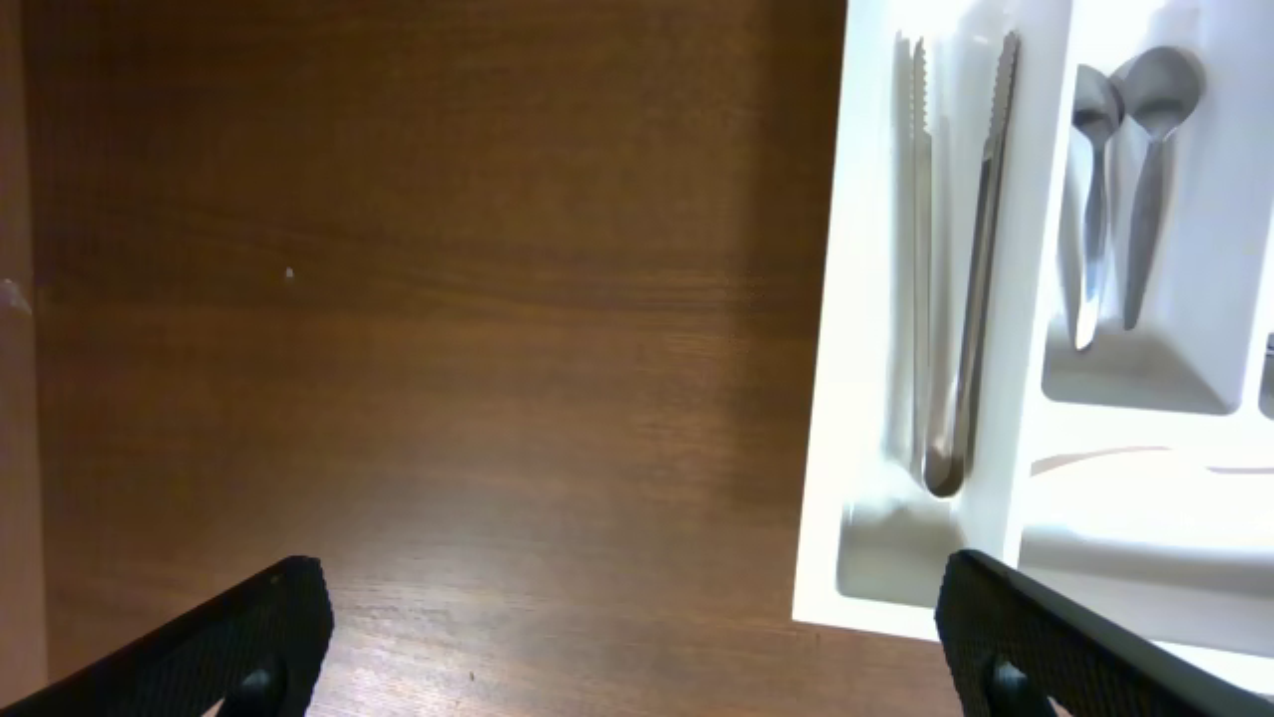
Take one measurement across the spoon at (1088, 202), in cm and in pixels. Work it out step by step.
Actual size ≈ 12.9 cm
Edges: (1073, 343), (1102, 73)
Size in the image = √((1102 − 1073)² + (343 − 73)²) = 272 px
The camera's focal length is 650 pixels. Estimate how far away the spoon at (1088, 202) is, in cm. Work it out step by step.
Depth = focal length × actual size ÷ size in the image = 650 × 12.9 ÷ 272 = 30.8 cm
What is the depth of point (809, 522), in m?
0.30
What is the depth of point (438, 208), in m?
0.39
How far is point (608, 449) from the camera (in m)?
0.38
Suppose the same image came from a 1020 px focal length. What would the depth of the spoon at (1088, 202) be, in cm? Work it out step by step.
Depth = focal length × actual size ÷ size in the image = 1020 × 12.9 ÷ 272 = 48.4 cm
